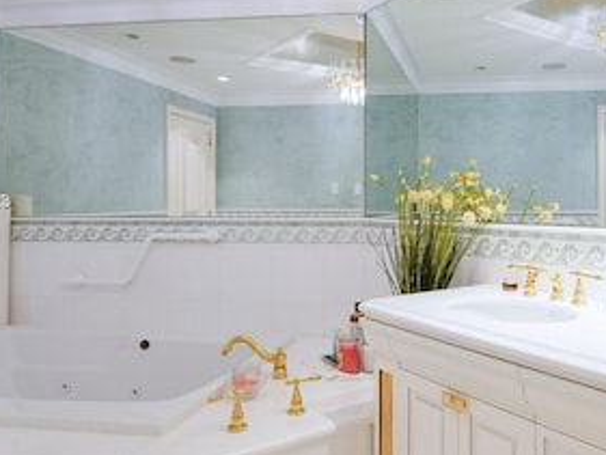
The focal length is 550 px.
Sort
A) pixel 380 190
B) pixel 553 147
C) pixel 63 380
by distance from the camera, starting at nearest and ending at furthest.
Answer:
1. pixel 553 147
2. pixel 380 190
3. pixel 63 380

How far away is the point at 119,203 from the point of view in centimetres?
335

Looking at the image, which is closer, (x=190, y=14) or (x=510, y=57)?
(x=510, y=57)

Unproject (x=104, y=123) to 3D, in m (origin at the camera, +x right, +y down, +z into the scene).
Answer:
(-1.05, -0.59, 3.37)

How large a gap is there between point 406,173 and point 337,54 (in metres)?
0.81

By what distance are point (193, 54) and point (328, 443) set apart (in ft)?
7.23

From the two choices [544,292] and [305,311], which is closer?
[544,292]

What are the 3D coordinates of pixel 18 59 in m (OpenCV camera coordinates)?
(-1.52, -0.95, 3.46)

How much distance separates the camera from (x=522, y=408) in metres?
1.26

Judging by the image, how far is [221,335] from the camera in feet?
10.4

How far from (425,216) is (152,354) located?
1.74 meters

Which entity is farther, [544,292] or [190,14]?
[190,14]

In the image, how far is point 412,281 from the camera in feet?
7.35

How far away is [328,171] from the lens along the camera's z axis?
2.98 metres

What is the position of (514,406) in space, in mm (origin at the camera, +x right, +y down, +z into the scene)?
(521, 439, 1285)

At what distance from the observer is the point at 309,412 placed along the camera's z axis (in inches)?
78.3

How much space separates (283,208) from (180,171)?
605 millimetres

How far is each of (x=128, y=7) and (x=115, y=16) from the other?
9 cm

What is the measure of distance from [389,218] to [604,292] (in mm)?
1269

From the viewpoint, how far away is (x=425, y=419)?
5.36 feet

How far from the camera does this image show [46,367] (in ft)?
10.8

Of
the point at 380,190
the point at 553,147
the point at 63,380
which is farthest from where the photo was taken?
the point at 63,380

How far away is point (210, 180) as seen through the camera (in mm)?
3184
